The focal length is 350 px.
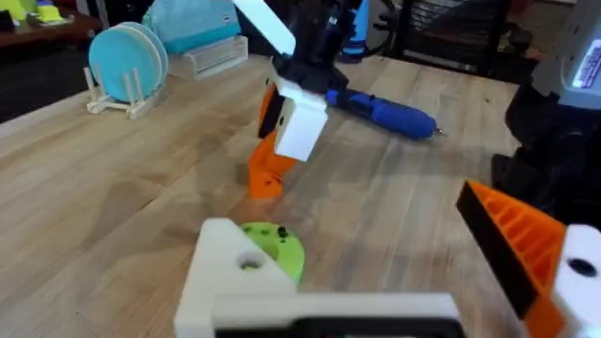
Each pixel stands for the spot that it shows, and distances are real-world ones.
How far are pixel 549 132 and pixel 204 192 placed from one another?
39.4 cm

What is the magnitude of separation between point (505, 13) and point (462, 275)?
1.48m

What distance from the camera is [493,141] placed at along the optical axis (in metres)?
0.60

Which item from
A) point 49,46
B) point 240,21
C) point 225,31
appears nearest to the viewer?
point 225,31

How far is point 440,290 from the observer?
34.2cm

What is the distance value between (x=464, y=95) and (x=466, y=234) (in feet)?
1.47

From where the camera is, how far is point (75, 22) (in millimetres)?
1316

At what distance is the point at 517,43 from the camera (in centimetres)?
152.4

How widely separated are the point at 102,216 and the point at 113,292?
10.9cm

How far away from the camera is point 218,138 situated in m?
0.54

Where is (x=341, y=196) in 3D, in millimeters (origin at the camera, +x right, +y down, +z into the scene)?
(52, 35, 448)

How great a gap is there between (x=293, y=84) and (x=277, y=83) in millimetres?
18

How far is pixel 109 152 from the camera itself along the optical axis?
19.18 inches

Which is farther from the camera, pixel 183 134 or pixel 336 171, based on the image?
pixel 183 134

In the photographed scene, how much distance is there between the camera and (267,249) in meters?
0.36

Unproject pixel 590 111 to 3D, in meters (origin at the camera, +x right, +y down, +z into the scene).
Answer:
(0.285, -0.056, 0.343)

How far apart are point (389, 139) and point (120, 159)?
408 millimetres

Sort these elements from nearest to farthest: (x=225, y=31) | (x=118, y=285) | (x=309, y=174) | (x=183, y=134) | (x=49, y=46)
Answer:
(x=118, y=285) → (x=309, y=174) → (x=183, y=134) → (x=225, y=31) → (x=49, y=46)

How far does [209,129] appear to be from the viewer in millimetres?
559

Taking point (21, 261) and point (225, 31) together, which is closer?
point (21, 261)

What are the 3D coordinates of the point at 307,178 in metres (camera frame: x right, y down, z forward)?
(0.010, 0.012, 0.473)

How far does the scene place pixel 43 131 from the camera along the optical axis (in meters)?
0.52

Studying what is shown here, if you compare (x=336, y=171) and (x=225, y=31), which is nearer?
(x=336, y=171)
